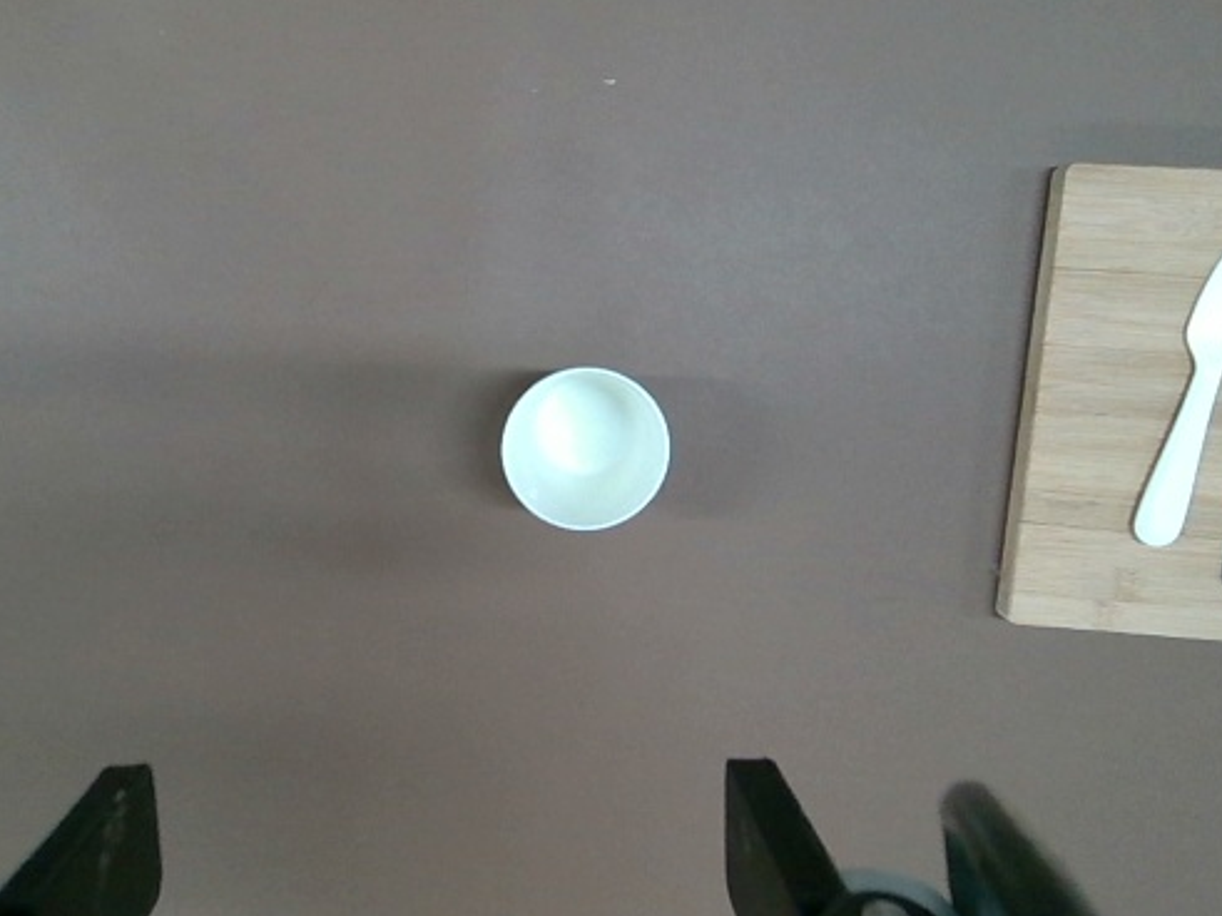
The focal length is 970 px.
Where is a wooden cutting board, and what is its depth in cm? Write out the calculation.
Position in the image: (1136, 235)
Endpoints: (1145, 632), (1167, 170)
Size in pixels = sqrt((1167 - 1145)**2 + (632 - 170)**2) = 463 px
Physical size ~ 23.5 cm
Distance = focal length * physical size / size in pixels = 970 * 23.5 / 463 = 49.2 cm
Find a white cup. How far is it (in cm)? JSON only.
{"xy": [583, 434], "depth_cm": 51.7}
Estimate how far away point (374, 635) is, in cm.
54.6
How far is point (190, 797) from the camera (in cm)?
56.7
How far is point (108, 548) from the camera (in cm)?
55.2
